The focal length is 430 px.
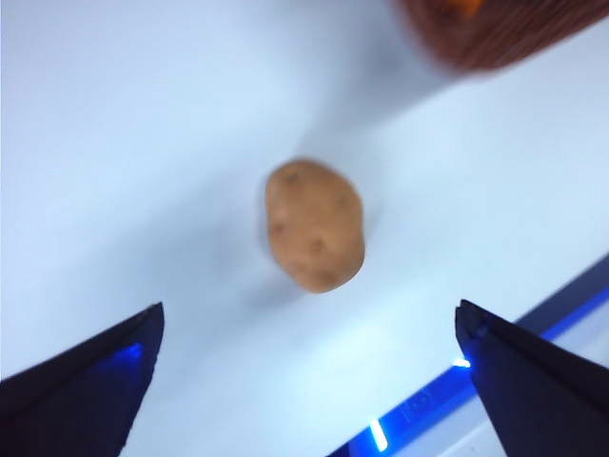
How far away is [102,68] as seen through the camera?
341 millimetres

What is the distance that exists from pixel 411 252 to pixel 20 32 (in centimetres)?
35.5

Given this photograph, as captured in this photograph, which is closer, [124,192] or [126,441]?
[126,441]

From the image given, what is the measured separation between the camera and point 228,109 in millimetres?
334

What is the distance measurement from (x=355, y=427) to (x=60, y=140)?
305 mm

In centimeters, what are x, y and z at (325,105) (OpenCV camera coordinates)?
(1.1, -9.7, 33.7)

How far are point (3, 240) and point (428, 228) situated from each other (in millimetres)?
313

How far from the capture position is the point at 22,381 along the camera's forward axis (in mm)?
72

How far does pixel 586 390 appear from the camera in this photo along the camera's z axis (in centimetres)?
6.8

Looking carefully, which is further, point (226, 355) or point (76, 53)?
point (76, 53)

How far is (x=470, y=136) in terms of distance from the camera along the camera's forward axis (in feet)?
1.089

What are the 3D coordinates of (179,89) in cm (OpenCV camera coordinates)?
(-10.3, -10.8, 33.7)

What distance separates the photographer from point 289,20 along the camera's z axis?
0.347 m

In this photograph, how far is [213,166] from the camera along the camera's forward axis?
33.0cm

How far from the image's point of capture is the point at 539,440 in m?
0.068

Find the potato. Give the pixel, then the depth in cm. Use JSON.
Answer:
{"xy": [314, 224], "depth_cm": 25.9}

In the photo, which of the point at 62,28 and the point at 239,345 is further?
the point at 62,28

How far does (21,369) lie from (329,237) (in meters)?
0.239
